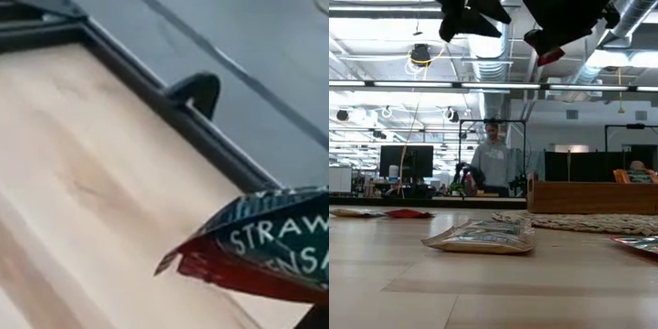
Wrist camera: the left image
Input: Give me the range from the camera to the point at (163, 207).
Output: ~500 millimetres
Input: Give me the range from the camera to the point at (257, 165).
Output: ~547 millimetres
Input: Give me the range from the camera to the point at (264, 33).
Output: ~2805 millimetres
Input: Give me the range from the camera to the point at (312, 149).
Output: ~2132 millimetres
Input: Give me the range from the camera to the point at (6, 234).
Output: ~447 millimetres
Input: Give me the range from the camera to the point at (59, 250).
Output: ~443 millimetres
